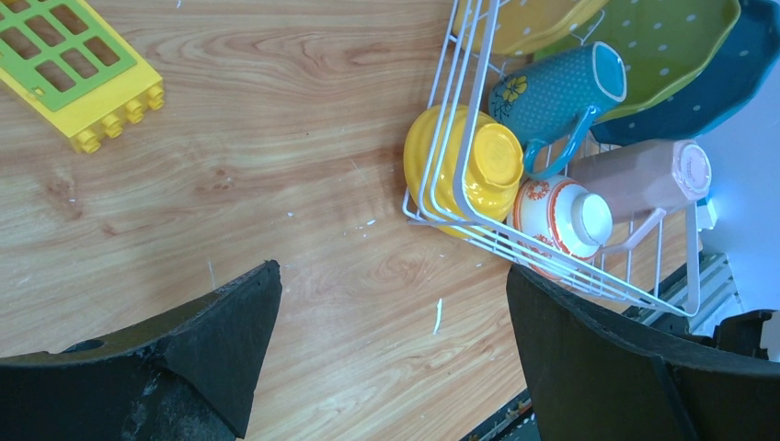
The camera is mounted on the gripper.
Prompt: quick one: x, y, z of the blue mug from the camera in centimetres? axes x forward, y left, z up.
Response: 34.7, -13.6, 11.1

